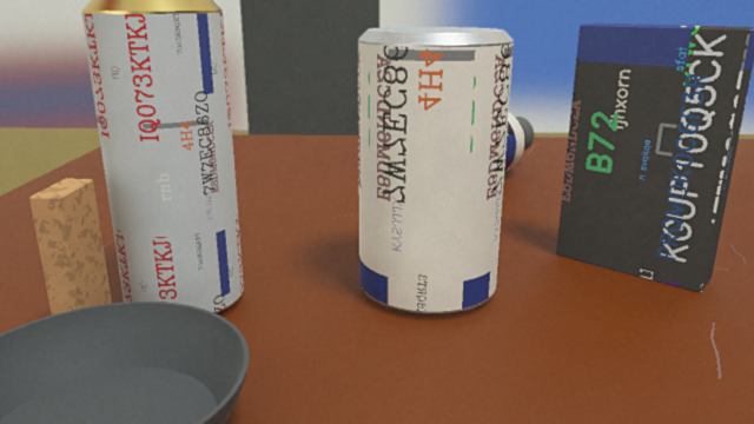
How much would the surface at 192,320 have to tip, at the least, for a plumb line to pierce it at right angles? ~71°
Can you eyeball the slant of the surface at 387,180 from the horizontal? ~90°
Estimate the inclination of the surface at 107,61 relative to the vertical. ~0°
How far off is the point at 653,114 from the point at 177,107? ~214 mm
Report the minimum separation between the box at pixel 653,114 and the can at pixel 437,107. ~53 mm
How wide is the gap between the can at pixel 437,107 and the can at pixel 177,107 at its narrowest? ~55 mm
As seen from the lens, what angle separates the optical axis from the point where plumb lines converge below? ~71°
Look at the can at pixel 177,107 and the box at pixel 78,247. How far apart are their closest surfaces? ~7 mm
